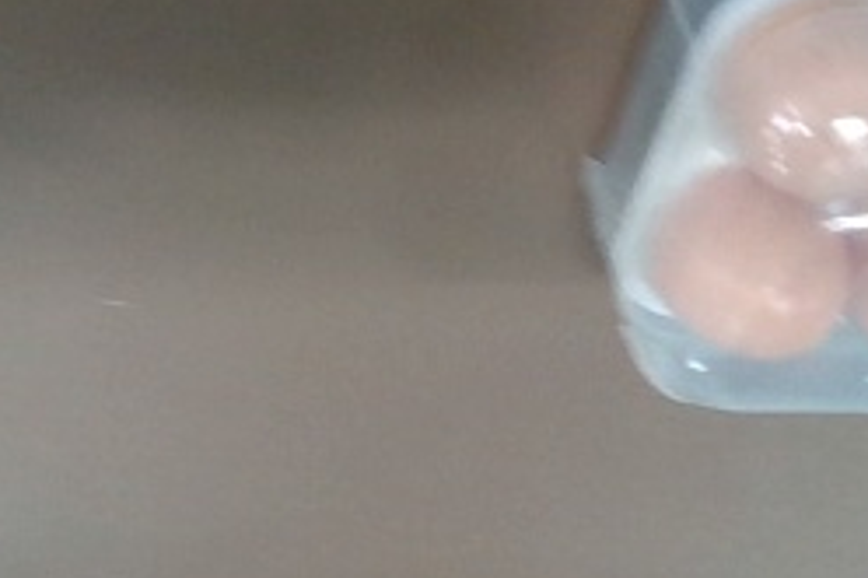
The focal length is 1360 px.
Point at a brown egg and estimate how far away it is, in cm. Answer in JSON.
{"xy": [750, 267], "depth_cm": 28.9}
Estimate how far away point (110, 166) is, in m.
0.313
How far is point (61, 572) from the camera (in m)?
0.407
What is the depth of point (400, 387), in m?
0.378
